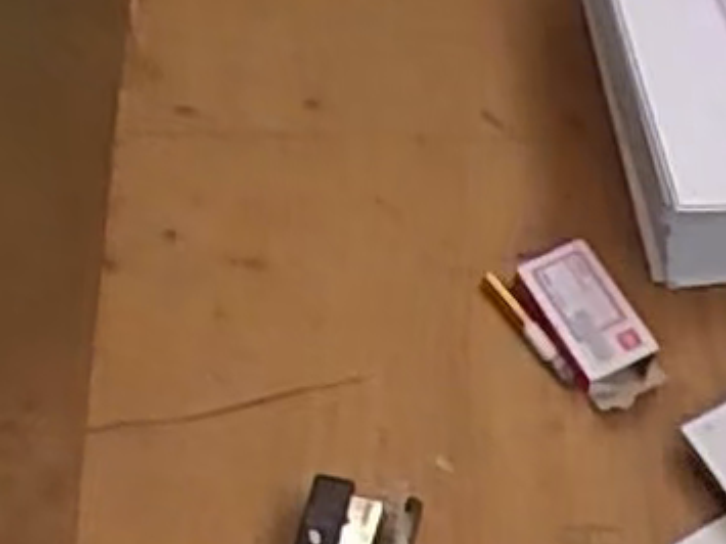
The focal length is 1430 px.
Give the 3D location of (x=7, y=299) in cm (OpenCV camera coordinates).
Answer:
(-44.4, 3.6, 182.3)

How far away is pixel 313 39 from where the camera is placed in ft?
2.622

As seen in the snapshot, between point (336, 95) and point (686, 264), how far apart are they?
212mm

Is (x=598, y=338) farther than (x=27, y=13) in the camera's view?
No

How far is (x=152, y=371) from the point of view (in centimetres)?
67.7

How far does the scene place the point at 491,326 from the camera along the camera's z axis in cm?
68.2

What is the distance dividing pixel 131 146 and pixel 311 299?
0.128 meters

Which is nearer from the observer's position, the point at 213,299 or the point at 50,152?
the point at 213,299

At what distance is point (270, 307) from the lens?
0.697m

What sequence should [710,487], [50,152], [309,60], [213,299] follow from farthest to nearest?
[50,152], [309,60], [213,299], [710,487]

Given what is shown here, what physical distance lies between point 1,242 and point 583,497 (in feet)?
4.421

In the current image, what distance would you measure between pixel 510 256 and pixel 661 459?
12.4cm

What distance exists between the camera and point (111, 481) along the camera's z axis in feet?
2.128

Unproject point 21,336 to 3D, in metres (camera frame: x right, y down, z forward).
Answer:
(-0.419, 0.080, 1.788)

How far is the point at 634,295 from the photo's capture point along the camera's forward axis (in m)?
0.690

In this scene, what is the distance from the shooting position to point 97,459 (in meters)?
0.655

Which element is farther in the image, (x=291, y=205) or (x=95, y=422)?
(x=291, y=205)

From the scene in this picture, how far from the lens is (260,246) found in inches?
27.90

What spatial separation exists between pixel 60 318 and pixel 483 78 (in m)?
1.127

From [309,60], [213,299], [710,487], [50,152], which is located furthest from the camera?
[50,152]

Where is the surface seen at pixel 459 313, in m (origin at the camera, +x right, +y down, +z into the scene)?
(0.046, 0.020, 0.686)

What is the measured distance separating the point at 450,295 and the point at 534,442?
85mm

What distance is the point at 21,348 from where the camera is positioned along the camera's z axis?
1.780 m
